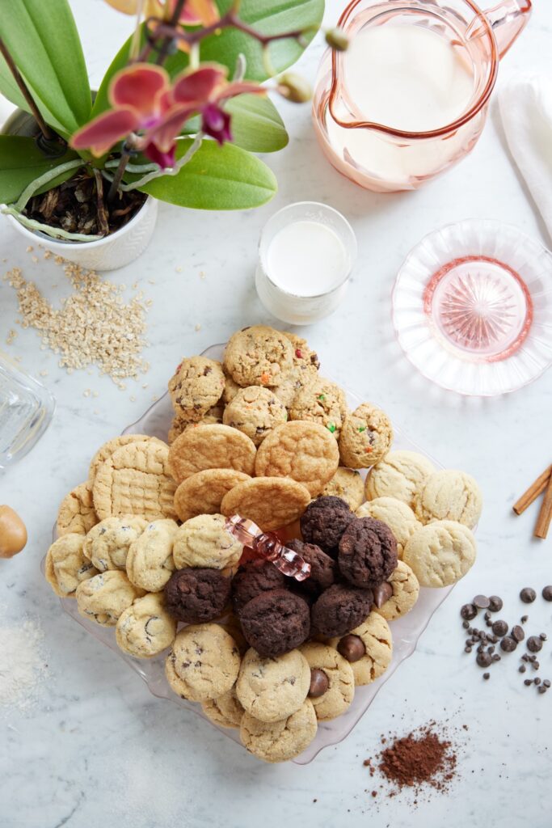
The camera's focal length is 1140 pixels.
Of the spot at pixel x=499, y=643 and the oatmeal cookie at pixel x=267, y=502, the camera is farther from the spot at pixel x=499, y=643.
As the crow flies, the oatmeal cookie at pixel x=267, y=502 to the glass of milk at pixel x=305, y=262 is 21.0 cm.
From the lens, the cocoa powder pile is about 96.0 cm away.
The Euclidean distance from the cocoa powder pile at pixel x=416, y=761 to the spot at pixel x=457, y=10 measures 61.6 cm.
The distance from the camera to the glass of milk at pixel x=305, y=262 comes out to 93.3 cm.
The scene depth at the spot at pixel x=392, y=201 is 99.7 cm.
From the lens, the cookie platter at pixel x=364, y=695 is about 90.7 cm away.
